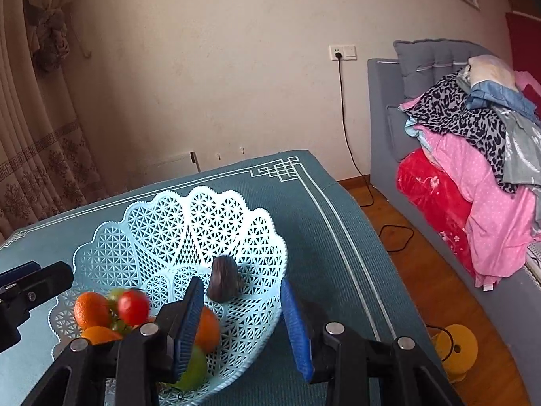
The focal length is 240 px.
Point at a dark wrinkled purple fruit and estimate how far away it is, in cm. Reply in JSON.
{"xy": [225, 281], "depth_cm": 19.4}
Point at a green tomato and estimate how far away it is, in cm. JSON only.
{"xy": [195, 376], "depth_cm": 12.2}
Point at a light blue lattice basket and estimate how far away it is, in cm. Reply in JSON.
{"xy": [166, 240], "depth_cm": 25.9}
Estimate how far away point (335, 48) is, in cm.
106.3
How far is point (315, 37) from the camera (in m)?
1.024
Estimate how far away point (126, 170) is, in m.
1.344
